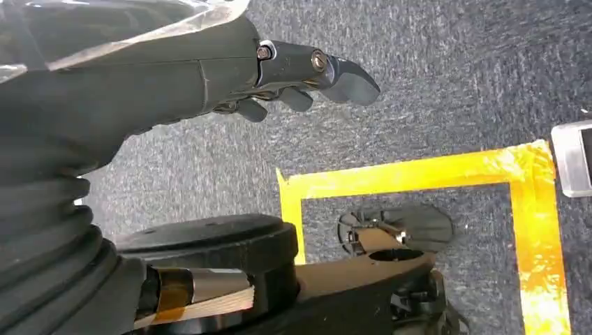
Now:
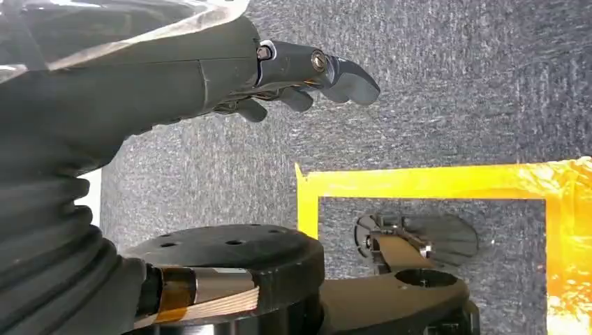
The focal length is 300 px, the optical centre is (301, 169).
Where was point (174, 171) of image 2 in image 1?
[156, 187]
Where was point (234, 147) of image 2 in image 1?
[216, 158]
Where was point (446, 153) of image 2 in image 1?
[417, 147]
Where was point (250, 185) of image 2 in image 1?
[234, 194]
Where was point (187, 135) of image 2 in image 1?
[168, 150]
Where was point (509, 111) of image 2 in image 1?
[470, 103]
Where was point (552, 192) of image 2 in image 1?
[514, 175]
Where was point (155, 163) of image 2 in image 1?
[137, 181]
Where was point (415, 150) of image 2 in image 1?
[388, 146]
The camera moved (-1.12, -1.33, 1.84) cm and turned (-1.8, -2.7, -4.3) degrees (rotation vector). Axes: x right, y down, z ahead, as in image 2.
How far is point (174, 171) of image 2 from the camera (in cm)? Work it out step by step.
Match in image 1: (156, 187)
Lens distortion: small
Corrected for the turn = (156, 187) rotated by (1.8, 2.7, 4.3) degrees = (173, 167)
Shift in y = 167 - 171 = -4 px, too small to triangulate
Depth by eye: about 94.8 cm
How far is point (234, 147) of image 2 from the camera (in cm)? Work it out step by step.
Match in image 1: (216, 158)
Lens distortion: small
Corrected for the turn = (216, 158) rotated by (1.8, 2.7, 4.3) degrees = (232, 143)
Shift in y = 143 - 147 = -4 px, too small to triangulate
Depth by eye: about 80.3 cm
